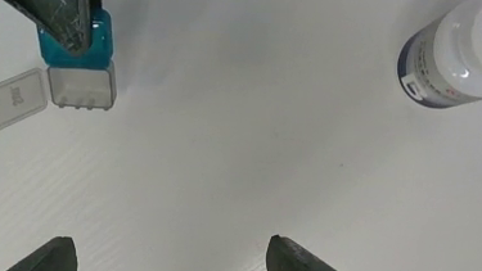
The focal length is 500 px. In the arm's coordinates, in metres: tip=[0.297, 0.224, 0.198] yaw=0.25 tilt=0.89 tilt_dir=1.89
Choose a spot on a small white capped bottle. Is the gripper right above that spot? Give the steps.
Small white capped bottle: at (477, 46)
Where the gripper would land: (201, 216)
Error right in the image: about 0.131 m
Error up in the image: about 0.080 m
Image right, in the arm's axes = (cos(yaw), sin(yaw)) = (cos(0.25), sin(0.25)) = (0.969, 0.247)
Image up, in the arm's axes = (-sin(yaw), cos(yaw)) = (-0.247, 0.969)
Move = error right * image right + error up * image up = 0.131 * (0.969, 0.247) + 0.080 * (-0.247, 0.969) = (0.107, 0.110) m
New position = tip + move = (0.297, 0.224) + (0.107, 0.110) = (0.404, 0.334) m
Distance to move = sqrt(0.107^2 + 0.110^2) = 0.153 m
Lined up (within 0.02 m)? 0.153 >= 0.02, so no
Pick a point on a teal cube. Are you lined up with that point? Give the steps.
Teal cube: at (98, 54)
Where the gripper would land: (201, 216)
Error right in the image: about -0.054 m
Error up in the image: about 0.093 m
Image right, in the arm's axes = (cos(yaw), sin(yaw)) = (cos(0.25), sin(0.25)) = (0.969, 0.247)
Image up, in the arm's axes = (-sin(yaw), cos(yaw)) = (-0.247, 0.969)
Move = error right * image right + error up * image up = -0.054 * (0.969, 0.247) + 0.093 * (-0.247, 0.969) = (-0.075, 0.077) m
New position = tip + move = (0.297, 0.224) + (-0.075, 0.077) = (0.222, 0.301) m
Distance to move = sqrt((-0.075)^2 + 0.077^2) = 0.107 m
Lined up (within 0.02 m)? 0.107 >= 0.02, so no
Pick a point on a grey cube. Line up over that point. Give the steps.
Grey cube: at (81, 87)
Where the gripper would land: (201, 216)
Error right in the image: about -0.067 m
Error up in the image: about 0.077 m
Image right, in the arm's axes = (cos(yaw), sin(yaw)) = (cos(0.25), sin(0.25)) = (0.969, 0.247)
Image up, in the arm's axes = (-sin(yaw), cos(yaw)) = (-0.247, 0.969)
Move = error right * image right + error up * image up = -0.067 * (0.969, 0.247) + 0.077 * (-0.247, 0.969) = (-0.084, 0.058) m
New position = tip + move = (0.297, 0.224) + (-0.084, 0.058) = (0.213, 0.282) m
Distance to move = sqrt((-0.084)^2 + 0.058^2) = 0.102 m
Lined up before moving (within 0.02 m)? 0.102 >= 0.02, so no
